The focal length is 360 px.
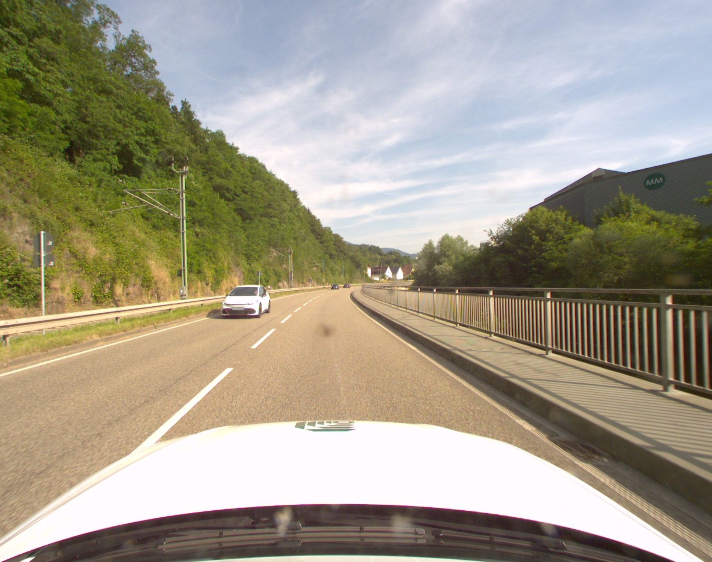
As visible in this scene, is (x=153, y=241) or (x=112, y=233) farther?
(x=153, y=241)

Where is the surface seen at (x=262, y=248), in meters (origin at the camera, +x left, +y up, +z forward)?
(18.84, 6.48, 70.72)

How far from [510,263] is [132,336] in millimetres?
54059

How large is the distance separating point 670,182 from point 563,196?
14.2 meters

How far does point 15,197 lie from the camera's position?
2028 cm

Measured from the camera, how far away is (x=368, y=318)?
1672 cm

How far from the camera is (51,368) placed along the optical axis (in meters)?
6.19

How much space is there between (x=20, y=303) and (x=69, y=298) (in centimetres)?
433

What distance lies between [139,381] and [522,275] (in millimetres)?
55678

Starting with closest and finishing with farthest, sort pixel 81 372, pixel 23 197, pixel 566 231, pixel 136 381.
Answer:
pixel 136 381, pixel 81 372, pixel 23 197, pixel 566 231

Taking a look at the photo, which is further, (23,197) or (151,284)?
(151,284)

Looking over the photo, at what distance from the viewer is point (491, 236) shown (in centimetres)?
6792

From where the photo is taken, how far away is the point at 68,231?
2275cm

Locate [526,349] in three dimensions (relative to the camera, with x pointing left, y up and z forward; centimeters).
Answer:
(-326, -132, 749)

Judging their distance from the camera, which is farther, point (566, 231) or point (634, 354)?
point (566, 231)

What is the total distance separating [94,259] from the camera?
24045 mm

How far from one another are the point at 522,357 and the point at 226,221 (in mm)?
54164

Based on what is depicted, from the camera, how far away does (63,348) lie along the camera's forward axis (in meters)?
7.76

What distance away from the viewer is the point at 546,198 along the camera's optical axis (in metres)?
68.1

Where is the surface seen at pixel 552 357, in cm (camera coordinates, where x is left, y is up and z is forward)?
(-339, -132, 679)

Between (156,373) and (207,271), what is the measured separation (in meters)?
41.9

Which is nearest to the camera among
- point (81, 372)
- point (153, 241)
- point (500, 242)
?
point (81, 372)

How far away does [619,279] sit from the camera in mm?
39349
